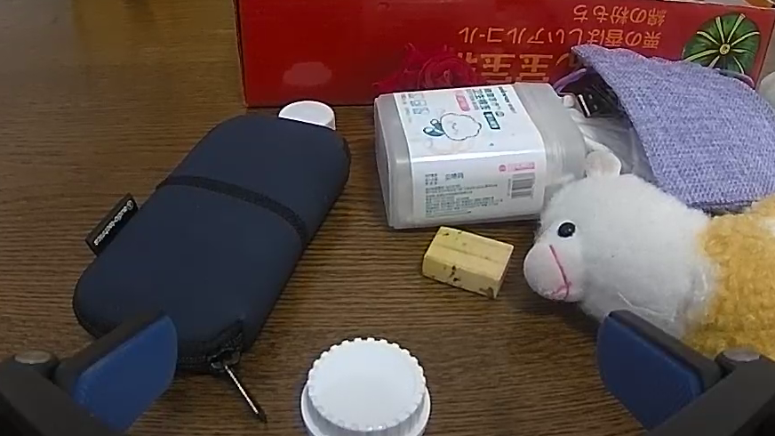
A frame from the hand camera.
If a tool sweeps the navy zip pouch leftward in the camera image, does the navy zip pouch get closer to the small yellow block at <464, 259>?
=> No
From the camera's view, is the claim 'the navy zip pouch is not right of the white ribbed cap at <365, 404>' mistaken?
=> No
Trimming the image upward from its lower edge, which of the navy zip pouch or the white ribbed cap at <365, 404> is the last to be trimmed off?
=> The navy zip pouch
